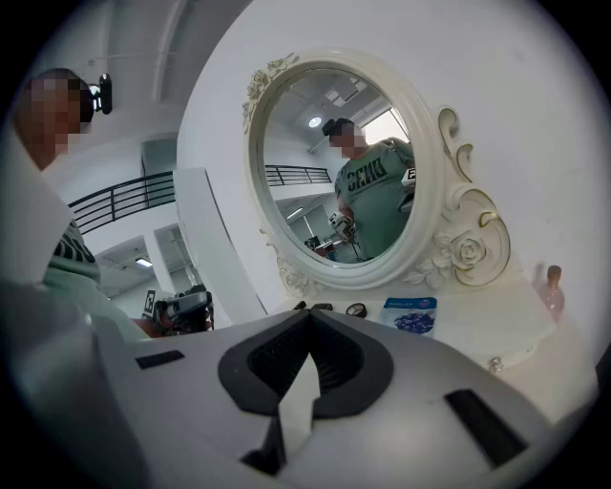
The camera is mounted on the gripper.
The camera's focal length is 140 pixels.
less depth (the spot at pixel column 238, row 188 vs the spot at pixel column 420, row 221) = spot at pixel column 420, row 221
the blue packet near column 410, row 316 camera range (cm) = 23
farther from camera (the spot at pixel column 402, row 293 vs the spot at pixel column 354, row 308) = spot at pixel column 354, row 308
depth to the spot at pixel column 424, row 316 (cm) = 21
